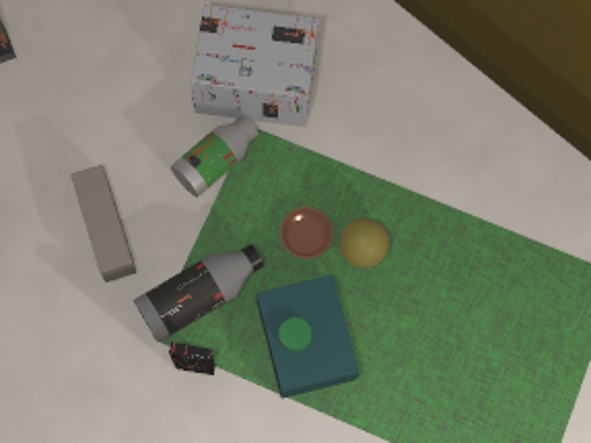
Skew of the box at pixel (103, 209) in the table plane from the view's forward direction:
24°
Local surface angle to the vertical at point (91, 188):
90°
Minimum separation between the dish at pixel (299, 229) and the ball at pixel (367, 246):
1.0 cm
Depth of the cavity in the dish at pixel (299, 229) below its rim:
1.1 cm
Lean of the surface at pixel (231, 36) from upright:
90°
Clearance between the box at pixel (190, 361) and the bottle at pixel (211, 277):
2.2 cm
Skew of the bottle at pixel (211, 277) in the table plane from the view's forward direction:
53°
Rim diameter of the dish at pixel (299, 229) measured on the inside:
5.7 cm
